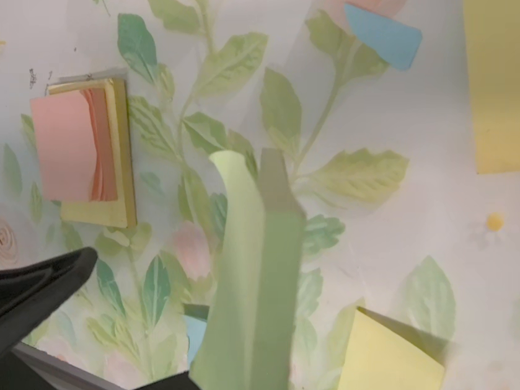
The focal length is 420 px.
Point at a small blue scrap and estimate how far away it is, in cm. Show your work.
Location: (388, 36)
Opposite edges: (350, 27), (416, 52)
Apparent size = √((416 − 350)² + (52 − 27)²) = 71 px
True size ≈ 3.7 cm
Distance = focal length × true size ÷ apparent size = 420 × 3.7 ÷ 71 = 21.9 cm
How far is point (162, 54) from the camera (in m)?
0.29
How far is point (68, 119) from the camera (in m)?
0.31
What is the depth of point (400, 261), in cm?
22.8
